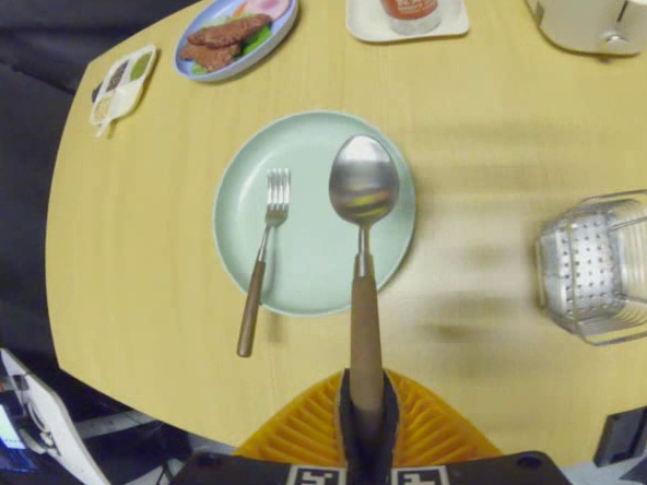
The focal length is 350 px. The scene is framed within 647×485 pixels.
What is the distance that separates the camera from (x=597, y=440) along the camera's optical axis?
7.85 inches

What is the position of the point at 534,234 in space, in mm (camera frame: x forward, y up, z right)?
(257, 5, 176)

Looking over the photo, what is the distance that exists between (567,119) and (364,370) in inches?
12.21

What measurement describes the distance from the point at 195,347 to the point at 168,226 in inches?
6.83

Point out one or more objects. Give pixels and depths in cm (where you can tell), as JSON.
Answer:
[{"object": "wire cutlery holder", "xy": [610, 264]}, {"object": "light wooden table", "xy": [155, 278], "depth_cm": 42.1}, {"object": "small white compartment tray", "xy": [122, 86], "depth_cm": 49.0}, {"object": "matching brown wooden handle", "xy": [262, 256], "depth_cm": 32.8}, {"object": "steel spoon", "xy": [364, 256]}, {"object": "round pale green plate", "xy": [308, 256], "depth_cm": 33.3}]

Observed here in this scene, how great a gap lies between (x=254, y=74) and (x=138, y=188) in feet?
0.801

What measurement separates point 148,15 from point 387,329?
2.863 ft

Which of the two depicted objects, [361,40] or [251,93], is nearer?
[361,40]

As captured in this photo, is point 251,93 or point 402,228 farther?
point 251,93

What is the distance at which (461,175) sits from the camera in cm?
28.8

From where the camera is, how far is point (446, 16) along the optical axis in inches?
11.86

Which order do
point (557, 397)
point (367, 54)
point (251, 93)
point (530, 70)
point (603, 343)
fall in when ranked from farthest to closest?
point (251, 93) → point (367, 54) → point (530, 70) → point (557, 397) → point (603, 343)

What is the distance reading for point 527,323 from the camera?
0.822 feet

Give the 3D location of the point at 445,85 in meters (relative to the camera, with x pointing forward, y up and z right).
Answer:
(0.303, 0.180, 0.118)

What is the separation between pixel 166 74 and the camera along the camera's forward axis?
48.0 cm

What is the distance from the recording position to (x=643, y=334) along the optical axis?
0.647ft

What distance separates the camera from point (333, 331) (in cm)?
32.0

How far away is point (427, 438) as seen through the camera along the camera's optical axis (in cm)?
8.6
